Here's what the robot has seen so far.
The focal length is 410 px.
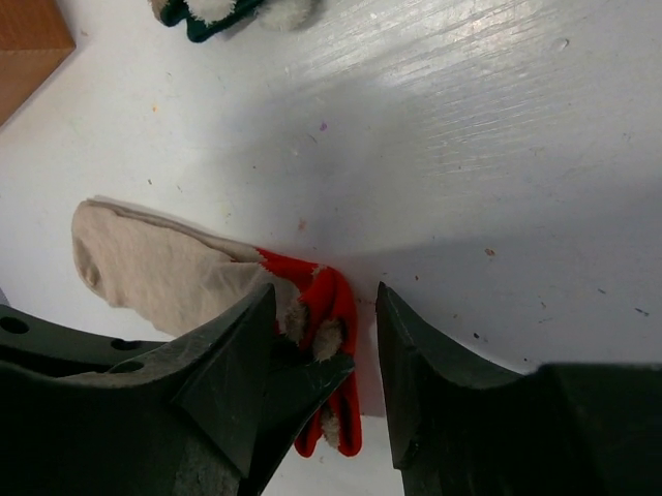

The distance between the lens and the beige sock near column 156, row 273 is 24cm.
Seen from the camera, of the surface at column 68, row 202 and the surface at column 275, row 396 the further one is the surface at column 68, row 202.
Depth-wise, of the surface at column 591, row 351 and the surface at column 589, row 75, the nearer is the surface at column 589, row 75.
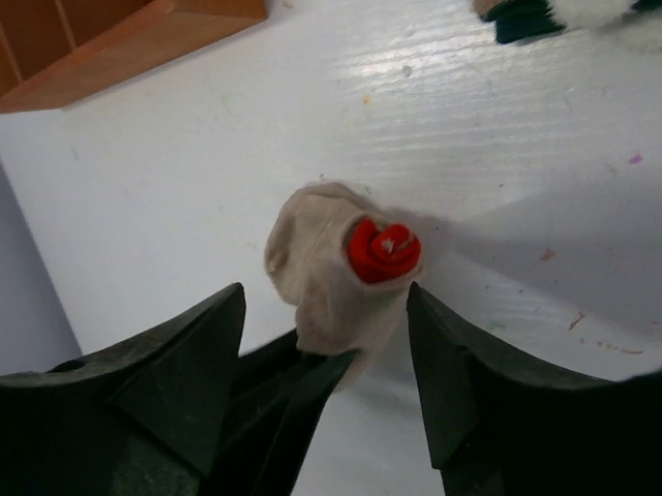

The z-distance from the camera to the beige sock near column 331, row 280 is 16cm.
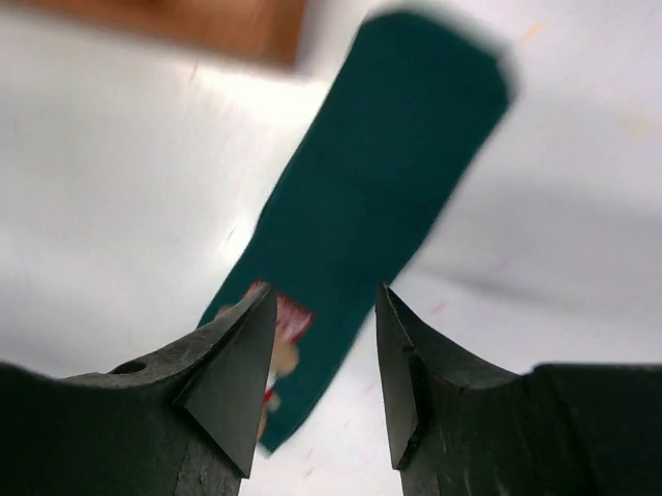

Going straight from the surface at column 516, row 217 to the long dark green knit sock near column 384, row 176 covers 8cm.
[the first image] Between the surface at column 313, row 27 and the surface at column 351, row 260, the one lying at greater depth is the surface at column 351, row 260.
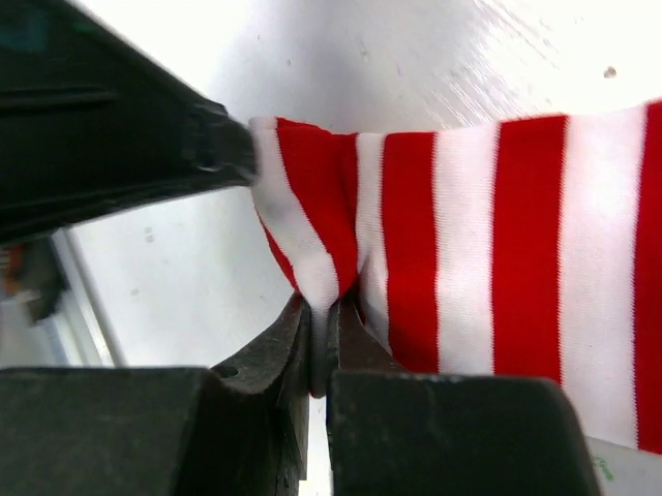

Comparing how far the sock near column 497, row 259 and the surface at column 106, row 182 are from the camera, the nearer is the surface at column 106, row 182.
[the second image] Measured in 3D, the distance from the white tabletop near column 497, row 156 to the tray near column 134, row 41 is 16cm.
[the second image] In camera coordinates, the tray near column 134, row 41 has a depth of 18cm.
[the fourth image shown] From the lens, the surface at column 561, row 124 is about 11cm away.
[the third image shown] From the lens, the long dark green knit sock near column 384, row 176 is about 22cm away.
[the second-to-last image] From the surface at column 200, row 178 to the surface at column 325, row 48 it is 10cm.
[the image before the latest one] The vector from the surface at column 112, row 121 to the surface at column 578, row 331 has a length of 30cm.
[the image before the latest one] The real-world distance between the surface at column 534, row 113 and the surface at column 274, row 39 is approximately 14cm.
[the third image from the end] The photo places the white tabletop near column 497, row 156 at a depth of 15cm.
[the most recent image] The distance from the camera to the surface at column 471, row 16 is 12cm.
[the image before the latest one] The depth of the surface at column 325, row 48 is 21cm.
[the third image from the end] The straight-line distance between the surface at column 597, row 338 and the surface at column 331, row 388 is 11cm.
